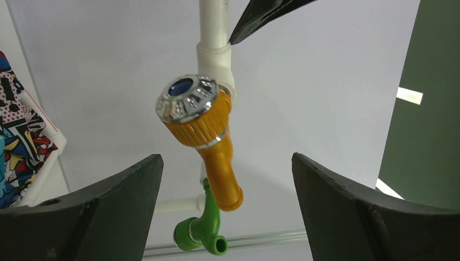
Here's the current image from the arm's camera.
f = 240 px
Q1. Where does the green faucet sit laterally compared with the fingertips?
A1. It comes to 3.8 centimeters to the left.

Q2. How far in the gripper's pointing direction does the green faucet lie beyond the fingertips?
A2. 0.6 centimeters in the pointing direction.

